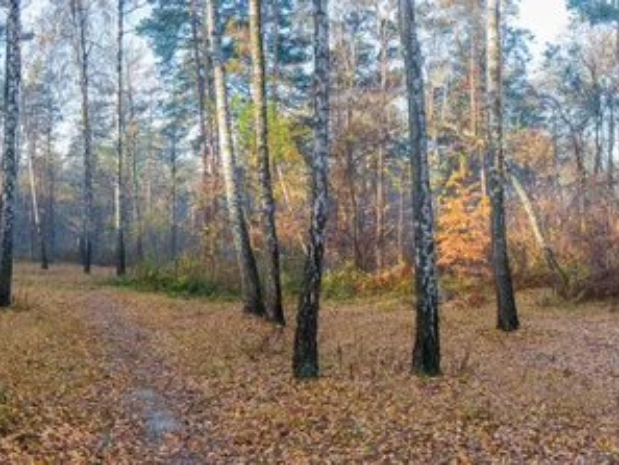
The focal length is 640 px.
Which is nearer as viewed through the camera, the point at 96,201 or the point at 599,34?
the point at 599,34

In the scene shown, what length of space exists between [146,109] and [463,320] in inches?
1198

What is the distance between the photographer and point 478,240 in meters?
20.8

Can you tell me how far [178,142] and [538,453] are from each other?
40.9 m

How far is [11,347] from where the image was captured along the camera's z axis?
9.50m

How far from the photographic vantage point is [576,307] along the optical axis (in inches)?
650

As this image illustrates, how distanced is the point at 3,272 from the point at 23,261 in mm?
17620

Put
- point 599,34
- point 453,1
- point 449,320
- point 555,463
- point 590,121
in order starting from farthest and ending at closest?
point 590,121
point 599,34
point 453,1
point 449,320
point 555,463

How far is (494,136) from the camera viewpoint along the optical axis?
41.4ft

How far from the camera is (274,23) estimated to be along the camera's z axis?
23414 millimetres

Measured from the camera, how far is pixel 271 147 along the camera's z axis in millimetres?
21021

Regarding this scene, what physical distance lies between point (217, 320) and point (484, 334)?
553cm

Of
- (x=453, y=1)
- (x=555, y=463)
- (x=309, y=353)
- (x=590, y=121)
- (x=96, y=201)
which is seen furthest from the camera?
(x=96, y=201)

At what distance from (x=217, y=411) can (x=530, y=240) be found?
1572 cm

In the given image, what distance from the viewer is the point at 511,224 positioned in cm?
2358

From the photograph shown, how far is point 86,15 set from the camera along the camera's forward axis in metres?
24.0

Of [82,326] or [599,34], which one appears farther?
[599,34]

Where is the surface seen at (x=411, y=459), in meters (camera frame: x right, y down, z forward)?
(0.92, 2.11, 6.11)

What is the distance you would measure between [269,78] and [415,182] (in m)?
15.2

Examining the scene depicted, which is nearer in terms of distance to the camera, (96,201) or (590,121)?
(590,121)

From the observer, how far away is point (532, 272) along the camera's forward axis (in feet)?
63.5

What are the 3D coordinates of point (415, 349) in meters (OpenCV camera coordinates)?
(1.43, 1.62, 9.16)

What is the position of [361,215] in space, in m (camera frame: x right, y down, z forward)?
(1.81, -0.61, 23.73)
